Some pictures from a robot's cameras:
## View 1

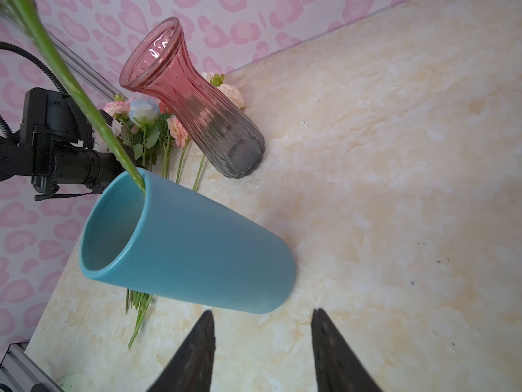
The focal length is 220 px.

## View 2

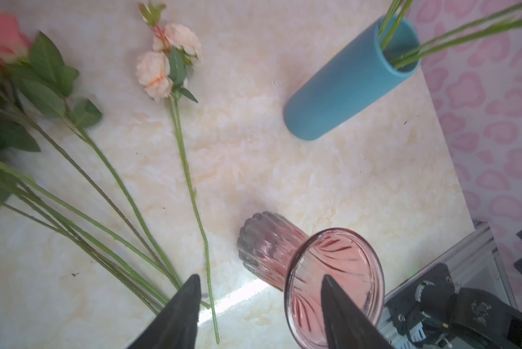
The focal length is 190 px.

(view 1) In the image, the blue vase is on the left.
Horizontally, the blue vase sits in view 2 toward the right.
